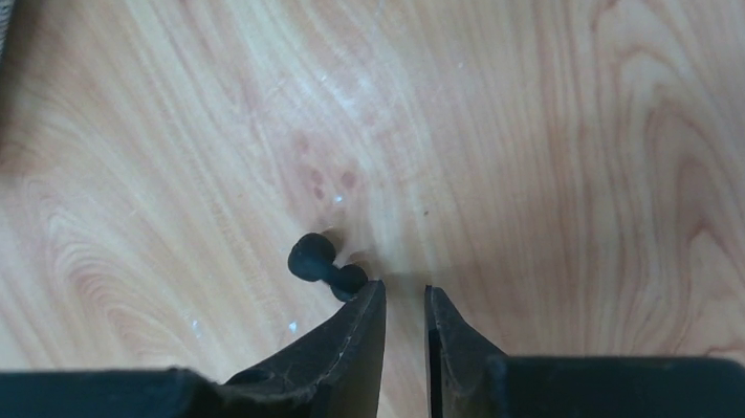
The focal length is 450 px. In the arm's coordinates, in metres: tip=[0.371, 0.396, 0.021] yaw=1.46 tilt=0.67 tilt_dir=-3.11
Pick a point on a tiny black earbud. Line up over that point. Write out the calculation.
Tiny black earbud: pixel (312, 254)
Going straight down, the gripper lands at: (405, 290)
Offset right in the picture ~ -0.030 m
Offset up in the picture ~ 0.013 m
Picture right, in the arm's axes = (cos(yaw), sin(yaw)) = (cos(1.46), sin(1.46)) = (0.111, 0.994)
Picture up, in the arm's axes = (-sin(yaw), cos(yaw)) = (-0.994, 0.111)
Move = offset right * picture right + offset up * picture up = -0.030 * (0.111, 0.994) + 0.013 * (-0.994, 0.111) = (-0.016, -0.028) m
Target = tip + move = (0.371, 0.396) + (-0.016, -0.028) = (0.355, 0.368) m
Distance to move = sqrt((-0.016)**2 + (-0.028)**2) = 0.032 m
Lined up already (within 0.02 m)? 0.032 >= 0.02, so no
